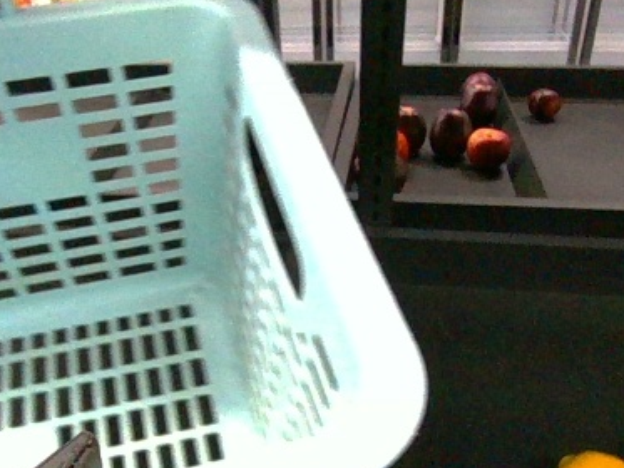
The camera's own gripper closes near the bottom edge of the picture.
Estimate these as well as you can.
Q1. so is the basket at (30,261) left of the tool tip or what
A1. yes

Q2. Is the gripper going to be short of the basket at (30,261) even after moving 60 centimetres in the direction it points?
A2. no

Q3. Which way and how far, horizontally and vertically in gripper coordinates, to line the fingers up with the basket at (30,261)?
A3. 18.7 centimetres left, 10.8 centimetres down

